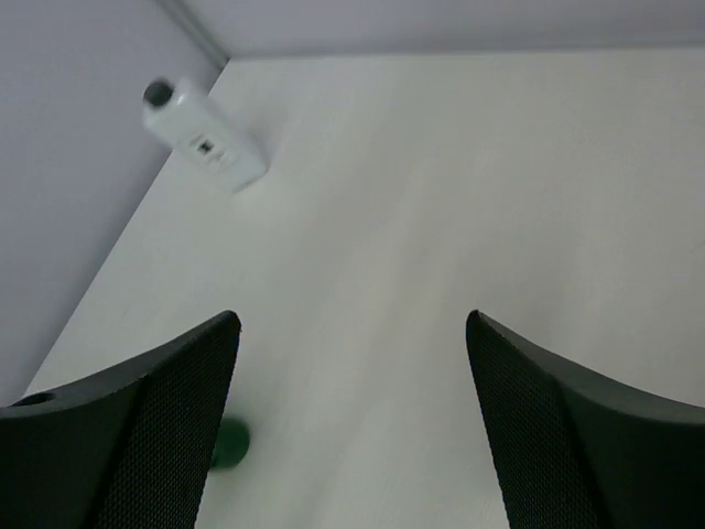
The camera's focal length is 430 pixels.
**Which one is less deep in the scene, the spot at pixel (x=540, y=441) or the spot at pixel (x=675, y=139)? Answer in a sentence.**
Pretty sure it's the spot at pixel (x=540, y=441).

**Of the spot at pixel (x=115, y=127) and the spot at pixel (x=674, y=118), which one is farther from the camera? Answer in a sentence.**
The spot at pixel (x=115, y=127) sits farther back.

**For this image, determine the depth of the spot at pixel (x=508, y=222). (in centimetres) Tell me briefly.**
Roughly 41 centimeters from the viewpoint.

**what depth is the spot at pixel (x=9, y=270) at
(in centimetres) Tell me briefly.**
Around 64 centimeters.

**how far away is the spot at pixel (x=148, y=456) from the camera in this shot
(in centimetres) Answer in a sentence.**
It's roughly 8 centimeters from the lens.

